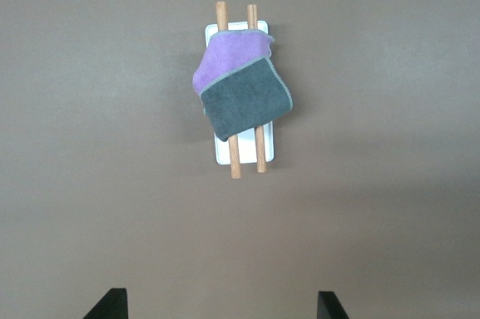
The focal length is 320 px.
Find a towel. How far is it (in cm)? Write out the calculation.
Pixel: (242, 90)
Opposite edges: (219, 31), (259, 124)
Size in pixels = √((259 − 219)² + (124 − 31)²) = 101 px
Actual size ≈ 13.6 cm
Distance = focal length × actual size ÷ size in pixels = 320 × 13.6 ÷ 101 = 43.1 cm
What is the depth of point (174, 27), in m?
0.550
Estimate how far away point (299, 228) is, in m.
0.639
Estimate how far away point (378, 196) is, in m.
0.620
